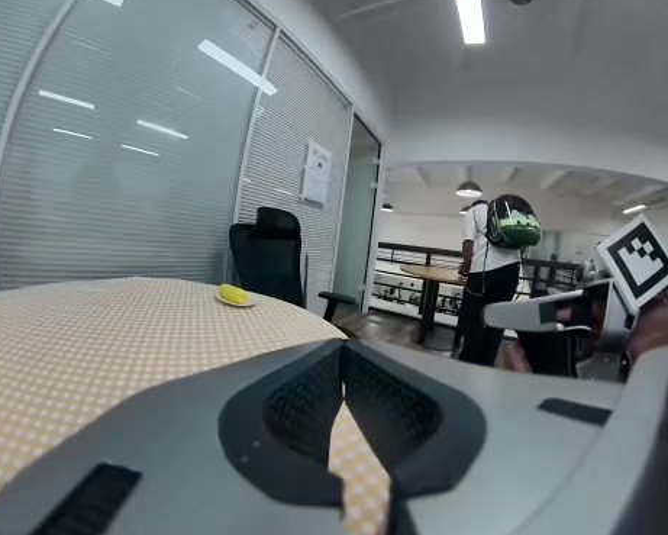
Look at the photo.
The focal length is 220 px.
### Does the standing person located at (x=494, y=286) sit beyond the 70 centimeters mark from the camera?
Yes

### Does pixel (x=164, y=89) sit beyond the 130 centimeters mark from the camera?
No

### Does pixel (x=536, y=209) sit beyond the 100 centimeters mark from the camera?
Yes

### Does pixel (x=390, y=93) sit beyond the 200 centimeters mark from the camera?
Yes

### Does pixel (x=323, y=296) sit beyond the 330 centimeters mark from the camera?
No

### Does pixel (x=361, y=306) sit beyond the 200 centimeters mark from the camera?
Yes

